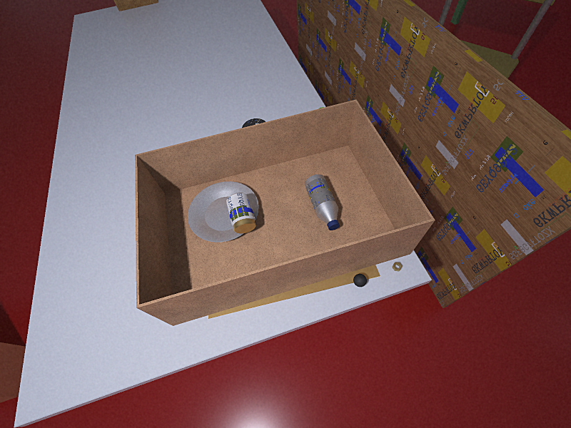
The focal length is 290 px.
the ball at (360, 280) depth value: 67.7 cm.
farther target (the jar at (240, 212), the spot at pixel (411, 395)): The spot at pixel (411, 395).
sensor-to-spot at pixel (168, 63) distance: 125.7 cm.
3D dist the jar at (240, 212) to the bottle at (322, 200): 21.3 cm.
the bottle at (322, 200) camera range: 76.2 cm.
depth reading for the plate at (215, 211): 83.4 cm.
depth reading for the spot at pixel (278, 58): 122.2 cm.
